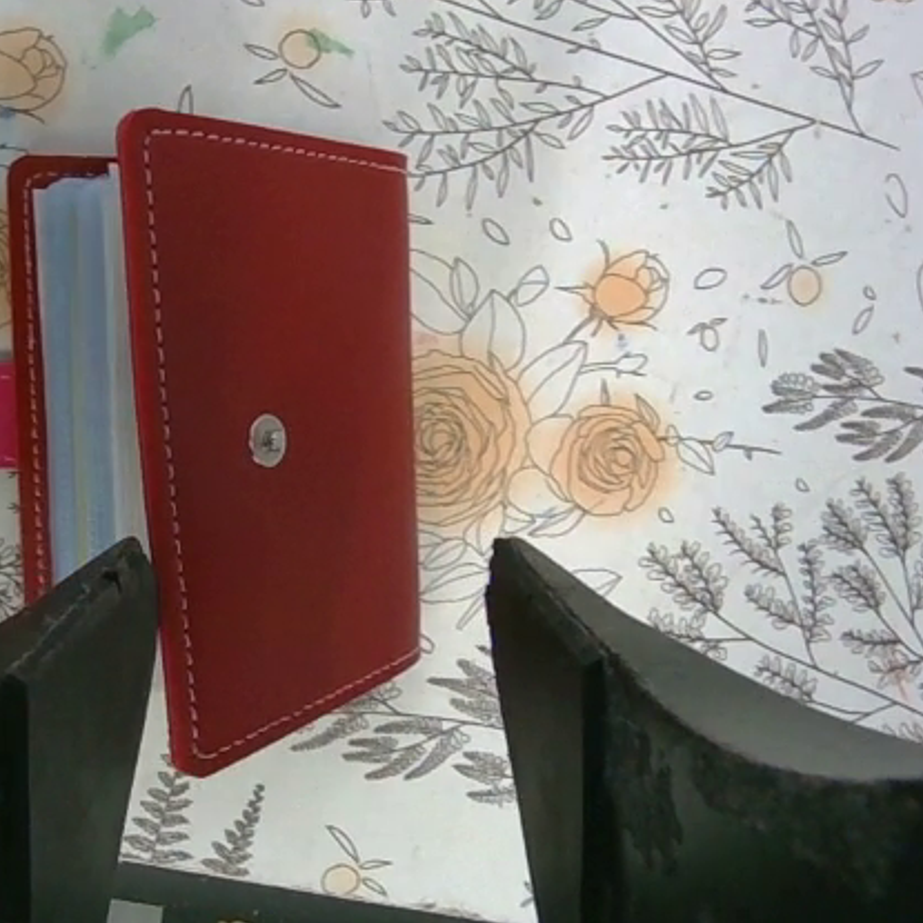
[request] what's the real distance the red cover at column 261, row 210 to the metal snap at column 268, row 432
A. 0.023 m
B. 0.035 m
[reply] B
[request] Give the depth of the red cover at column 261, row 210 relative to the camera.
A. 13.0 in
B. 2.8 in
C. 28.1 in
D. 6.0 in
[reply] D
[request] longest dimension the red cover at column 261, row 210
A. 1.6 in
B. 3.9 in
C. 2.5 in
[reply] B
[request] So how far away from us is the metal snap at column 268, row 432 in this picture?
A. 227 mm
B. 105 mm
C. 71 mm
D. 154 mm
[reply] D
